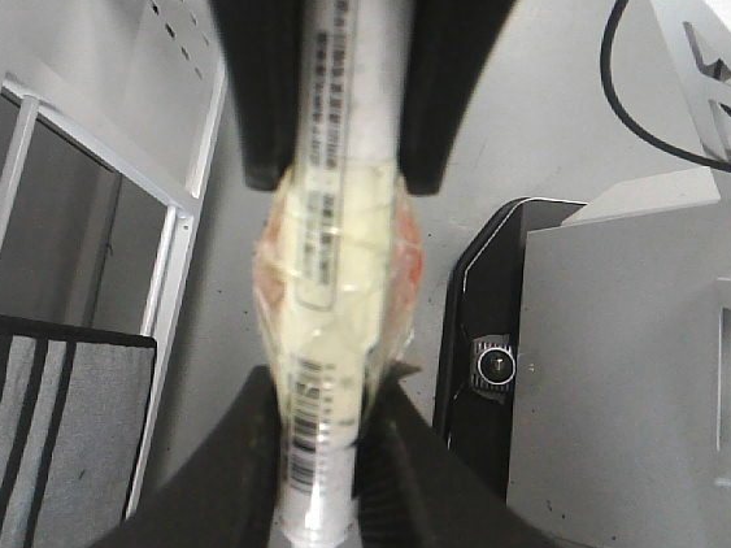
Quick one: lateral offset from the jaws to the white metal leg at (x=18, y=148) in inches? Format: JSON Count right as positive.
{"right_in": -7.0}
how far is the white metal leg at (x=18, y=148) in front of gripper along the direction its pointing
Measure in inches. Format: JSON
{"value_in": 11.2}
